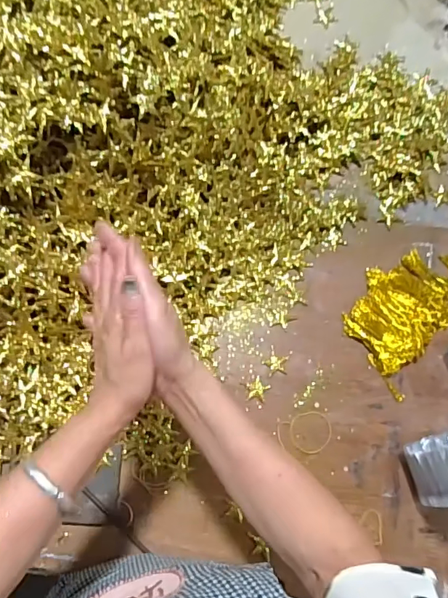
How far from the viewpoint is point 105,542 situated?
511mm

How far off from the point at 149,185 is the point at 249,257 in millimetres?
159

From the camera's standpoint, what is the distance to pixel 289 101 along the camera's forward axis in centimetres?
67.9

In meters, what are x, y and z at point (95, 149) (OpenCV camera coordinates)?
(-0.143, -0.159, 0.540)

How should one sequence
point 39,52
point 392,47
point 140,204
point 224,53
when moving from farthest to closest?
point 392,47 > point 224,53 > point 140,204 > point 39,52

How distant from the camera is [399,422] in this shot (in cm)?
59.5

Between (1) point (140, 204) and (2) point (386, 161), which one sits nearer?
(1) point (140, 204)

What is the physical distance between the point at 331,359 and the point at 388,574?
331mm

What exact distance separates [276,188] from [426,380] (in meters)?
0.324

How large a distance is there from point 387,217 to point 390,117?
0.149m

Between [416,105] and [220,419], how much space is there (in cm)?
58.4

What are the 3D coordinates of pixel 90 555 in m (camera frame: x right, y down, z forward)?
(-0.162, 0.311, 0.501)

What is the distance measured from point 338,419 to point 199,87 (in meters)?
0.435

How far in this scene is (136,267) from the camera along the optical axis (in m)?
0.373

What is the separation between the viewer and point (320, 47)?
772 millimetres

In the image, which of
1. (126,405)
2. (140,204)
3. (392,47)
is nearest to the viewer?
(126,405)

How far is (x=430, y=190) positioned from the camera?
27.58 inches

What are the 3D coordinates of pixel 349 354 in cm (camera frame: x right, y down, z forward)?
(16.5, 7.7, 61.1)

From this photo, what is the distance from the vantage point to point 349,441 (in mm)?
579

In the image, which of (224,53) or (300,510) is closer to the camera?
(300,510)

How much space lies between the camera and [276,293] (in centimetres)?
63.1

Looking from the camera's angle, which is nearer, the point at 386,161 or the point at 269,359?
the point at 269,359

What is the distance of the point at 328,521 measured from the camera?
13.66 inches
